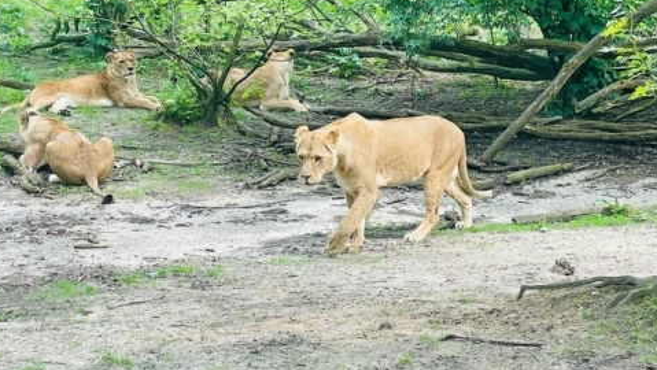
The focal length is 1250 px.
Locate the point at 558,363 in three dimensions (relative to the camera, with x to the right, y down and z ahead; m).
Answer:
(1.17, 0.91, 6.34)

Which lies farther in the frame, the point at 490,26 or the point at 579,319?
the point at 490,26

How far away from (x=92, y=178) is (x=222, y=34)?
127 inches

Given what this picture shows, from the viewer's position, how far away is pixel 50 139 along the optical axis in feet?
44.8

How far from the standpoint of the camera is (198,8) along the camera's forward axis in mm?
15002

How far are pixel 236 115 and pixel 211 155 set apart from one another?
76.8 inches

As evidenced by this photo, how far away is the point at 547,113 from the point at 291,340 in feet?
30.9

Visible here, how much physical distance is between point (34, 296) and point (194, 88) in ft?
30.1

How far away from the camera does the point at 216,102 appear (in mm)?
16055

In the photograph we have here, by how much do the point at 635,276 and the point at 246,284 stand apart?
8.88 ft

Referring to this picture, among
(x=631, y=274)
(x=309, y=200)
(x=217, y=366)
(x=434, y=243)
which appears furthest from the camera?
(x=309, y=200)

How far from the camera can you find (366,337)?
7.05m

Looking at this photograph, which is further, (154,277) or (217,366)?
(154,277)

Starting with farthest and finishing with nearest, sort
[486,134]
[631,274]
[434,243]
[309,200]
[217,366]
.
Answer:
[486,134] > [309,200] > [434,243] > [631,274] > [217,366]

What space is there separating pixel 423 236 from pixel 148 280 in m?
2.72

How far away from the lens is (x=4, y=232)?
11.1 metres

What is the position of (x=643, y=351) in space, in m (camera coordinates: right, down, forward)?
(1.61, 0.85, 6.39)

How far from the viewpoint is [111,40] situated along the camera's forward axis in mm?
20700

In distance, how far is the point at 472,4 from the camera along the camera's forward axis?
13539 millimetres

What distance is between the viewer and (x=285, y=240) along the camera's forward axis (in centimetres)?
1099

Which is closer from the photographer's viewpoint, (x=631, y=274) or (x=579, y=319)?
(x=579, y=319)

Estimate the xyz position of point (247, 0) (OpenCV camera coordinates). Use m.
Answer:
(-0.92, -2.10, 14.25)

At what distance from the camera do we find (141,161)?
1417cm
